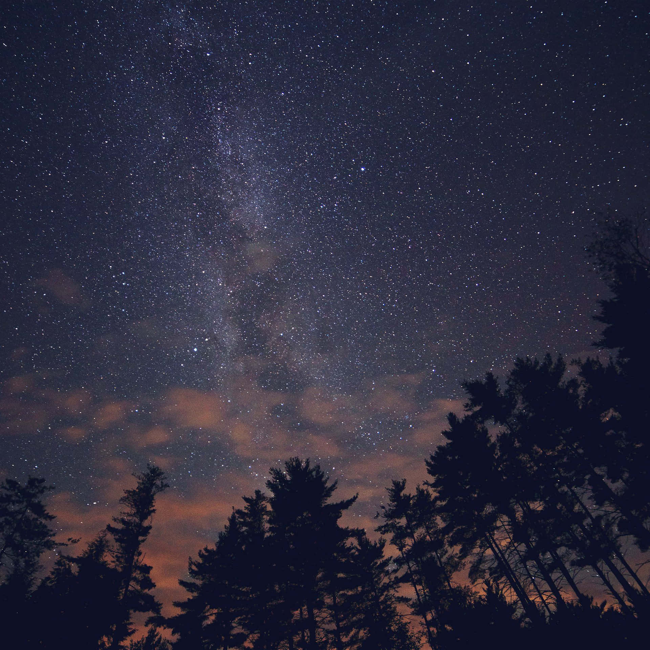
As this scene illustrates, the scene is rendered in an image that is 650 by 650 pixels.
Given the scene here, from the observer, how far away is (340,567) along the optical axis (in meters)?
17.0

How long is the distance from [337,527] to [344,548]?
1522 mm

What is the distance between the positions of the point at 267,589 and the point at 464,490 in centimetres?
1235

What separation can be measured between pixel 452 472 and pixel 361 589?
11.3m

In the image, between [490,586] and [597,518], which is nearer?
[490,586]

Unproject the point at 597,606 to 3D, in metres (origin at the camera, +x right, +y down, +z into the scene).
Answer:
(7.61, 7.88, 8.64)

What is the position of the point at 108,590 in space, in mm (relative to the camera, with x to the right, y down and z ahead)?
(-10451, 12805, 14914)

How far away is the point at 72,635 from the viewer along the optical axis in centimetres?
1177

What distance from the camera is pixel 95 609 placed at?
1320 centimetres

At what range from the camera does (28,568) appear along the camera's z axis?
2247 cm

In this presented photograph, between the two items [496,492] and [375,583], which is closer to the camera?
[496,492]

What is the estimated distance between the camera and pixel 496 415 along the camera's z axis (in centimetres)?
1841

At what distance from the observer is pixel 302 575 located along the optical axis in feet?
50.7

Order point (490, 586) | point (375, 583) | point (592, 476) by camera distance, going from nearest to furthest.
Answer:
point (490, 586) < point (592, 476) < point (375, 583)

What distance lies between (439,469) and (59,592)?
766 inches

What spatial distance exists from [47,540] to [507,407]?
34327 millimetres

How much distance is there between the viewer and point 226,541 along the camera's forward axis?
22984 mm

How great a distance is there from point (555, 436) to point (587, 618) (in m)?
10.4

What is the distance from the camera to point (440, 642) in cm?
943

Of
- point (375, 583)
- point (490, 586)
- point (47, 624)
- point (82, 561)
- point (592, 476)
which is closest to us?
point (490, 586)

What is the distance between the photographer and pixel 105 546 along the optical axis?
21.8 meters

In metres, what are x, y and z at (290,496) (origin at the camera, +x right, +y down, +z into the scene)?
(-2.06, 10.14, 18.30)

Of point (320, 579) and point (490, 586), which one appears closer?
point (490, 586)
